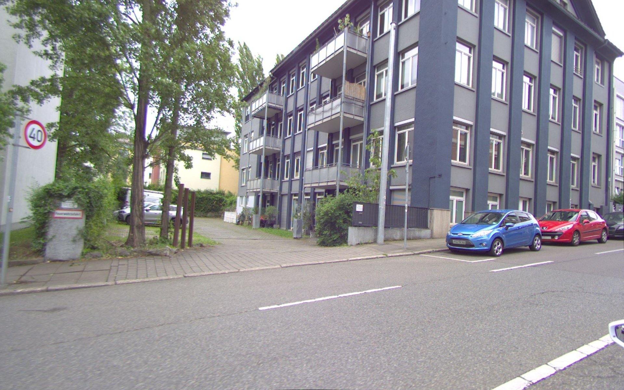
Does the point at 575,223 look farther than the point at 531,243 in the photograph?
Yes

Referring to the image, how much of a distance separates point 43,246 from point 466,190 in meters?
16.6

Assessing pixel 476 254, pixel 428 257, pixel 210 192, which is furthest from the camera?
pixel 210 192

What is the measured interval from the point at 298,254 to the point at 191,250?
131 inches

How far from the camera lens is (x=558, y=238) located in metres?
13.0

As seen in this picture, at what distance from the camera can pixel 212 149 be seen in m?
11.9

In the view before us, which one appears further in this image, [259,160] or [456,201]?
[259,160]

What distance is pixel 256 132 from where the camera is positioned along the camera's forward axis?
35.1 metres

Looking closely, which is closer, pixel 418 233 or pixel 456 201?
pixel 418 233

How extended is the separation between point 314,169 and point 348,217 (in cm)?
564

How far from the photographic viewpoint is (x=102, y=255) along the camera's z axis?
8126 mm

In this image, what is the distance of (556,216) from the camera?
13.4 m

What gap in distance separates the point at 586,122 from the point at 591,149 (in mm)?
2264

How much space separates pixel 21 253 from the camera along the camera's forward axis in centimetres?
767

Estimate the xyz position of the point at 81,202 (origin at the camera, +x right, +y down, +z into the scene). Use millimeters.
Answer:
(-5907, 135, 8098)

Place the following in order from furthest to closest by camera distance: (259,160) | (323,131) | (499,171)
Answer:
(259,160) > (323,131) > (499,171)

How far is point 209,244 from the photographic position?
41.1ft

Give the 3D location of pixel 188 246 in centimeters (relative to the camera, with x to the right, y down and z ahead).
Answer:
(-430, 161, 1091)

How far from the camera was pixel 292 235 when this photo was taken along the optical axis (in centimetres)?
2155

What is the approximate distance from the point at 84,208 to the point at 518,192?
20.3 m

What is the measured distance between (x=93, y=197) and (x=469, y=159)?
15.7m

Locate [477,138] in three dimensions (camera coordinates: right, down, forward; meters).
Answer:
(8.25, -2.83, 16.19)

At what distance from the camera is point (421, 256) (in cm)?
972
